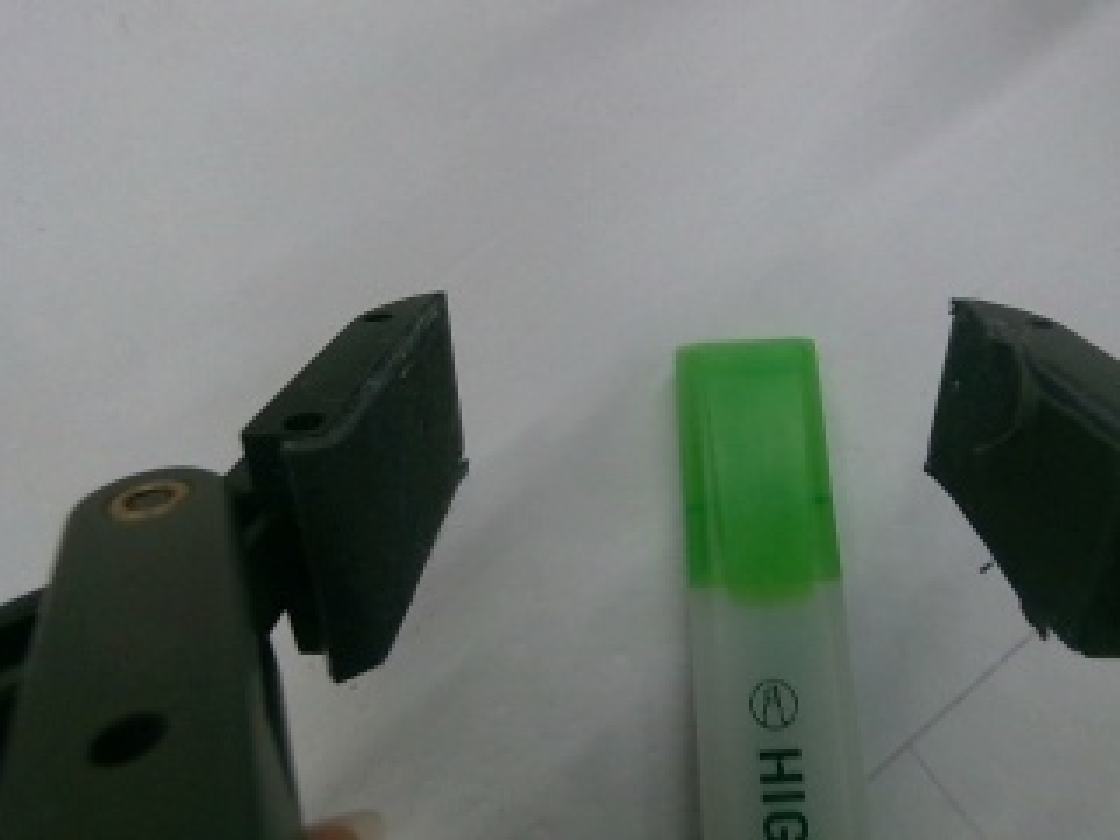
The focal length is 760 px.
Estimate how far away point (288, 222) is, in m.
0.142
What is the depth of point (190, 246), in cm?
14.2
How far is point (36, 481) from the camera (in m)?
0.133
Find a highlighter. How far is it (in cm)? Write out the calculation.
Location: (764, 614)
Edge pixels: (686, 596), (840, 587)
Size in pixels = √((840 − 686)² + (596 − 587)²) = 154 px
Physical size ≈ 2.3 cm
Depth = focal length × physical size / size in pixels = 760 × 2.3 / 154 = 11.4 cm
